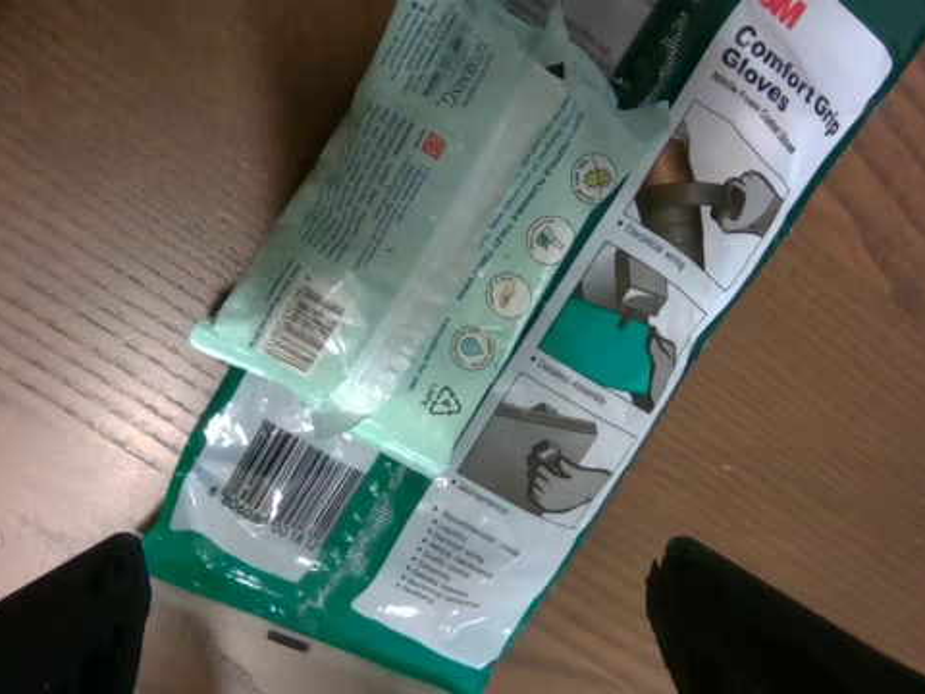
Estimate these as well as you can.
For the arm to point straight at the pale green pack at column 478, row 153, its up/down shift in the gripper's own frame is 5cm up.
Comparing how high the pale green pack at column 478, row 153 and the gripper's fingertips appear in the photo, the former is higher.
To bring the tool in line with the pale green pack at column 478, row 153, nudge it right.
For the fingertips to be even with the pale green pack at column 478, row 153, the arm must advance 9cm.
